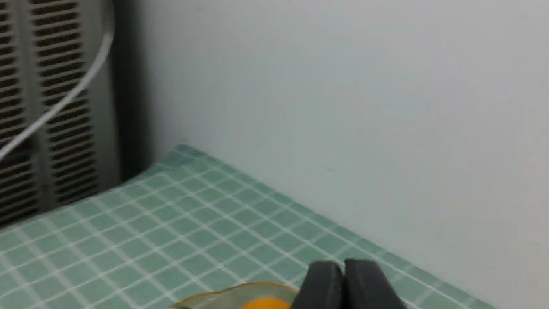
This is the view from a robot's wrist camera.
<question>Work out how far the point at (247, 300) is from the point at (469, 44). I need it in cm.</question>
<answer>35.6 cm</answer>
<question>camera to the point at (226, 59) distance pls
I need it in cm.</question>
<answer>86.9 cm</answer>
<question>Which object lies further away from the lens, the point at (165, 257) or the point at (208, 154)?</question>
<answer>The point at (208, 154)</answer>
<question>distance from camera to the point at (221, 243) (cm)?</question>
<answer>77.1 cm</answer>
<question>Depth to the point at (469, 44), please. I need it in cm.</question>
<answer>58.8 cm</answer>
